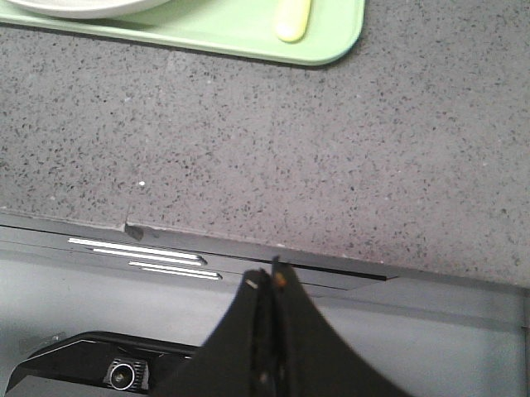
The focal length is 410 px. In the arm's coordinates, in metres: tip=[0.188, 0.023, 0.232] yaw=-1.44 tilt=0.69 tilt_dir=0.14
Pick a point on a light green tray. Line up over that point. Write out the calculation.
Light green tray: at (225, 26)
Where the gripper would land: (274, 314)
Offset right in the picture ≈ -0.030 m
Offset up in the picture ≈ 0.197 m
Picture right, in the arm's axes = (cos(yaw), sin(yaw)) = (cos(-1.44), sin(-1.44)) = (0.130, -0.991)
Picture up, in the arm's axes = (-sin(yaw), cos(yaw)) = (0.991, 0.130)
Move = offset right * picture right + offset up * picture up = -0.030 * (0.130, -0.991) + 0.197 * (0.991, 0.130) = (0.191, 0.055) m
New position = tip + move = (0.188, 0.023) + (0.191, 0.055) = (0.379, 0.078) m
Distance to move = sqrt(0.191^2 + 0.055^2) = 0.199 m
Lined up before moving (within 0.02 m)? 0.199 >= 0.02, so no
